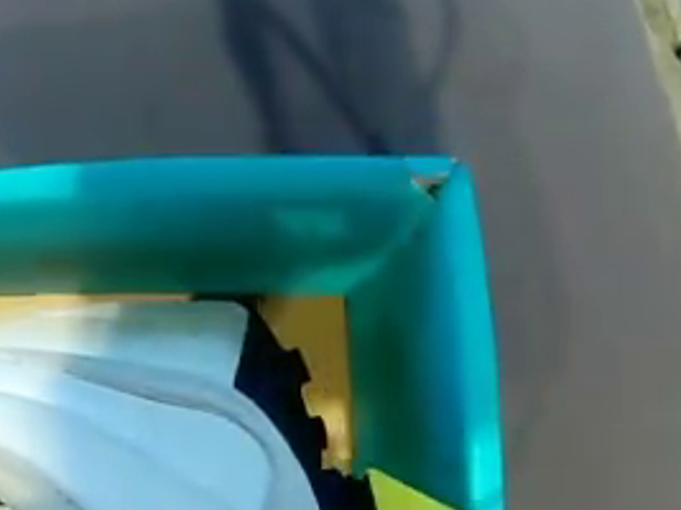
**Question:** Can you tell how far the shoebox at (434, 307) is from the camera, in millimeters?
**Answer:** Close to 126 mm.

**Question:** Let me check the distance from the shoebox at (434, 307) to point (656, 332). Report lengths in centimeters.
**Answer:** Close to 22.6 cm.

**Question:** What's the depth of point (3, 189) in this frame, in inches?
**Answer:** Depth: 4.1 in.

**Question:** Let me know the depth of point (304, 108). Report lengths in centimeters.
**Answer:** That's 26.9 cm.

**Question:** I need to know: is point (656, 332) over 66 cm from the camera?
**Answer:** Nope.

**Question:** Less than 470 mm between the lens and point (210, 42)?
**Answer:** Yep.

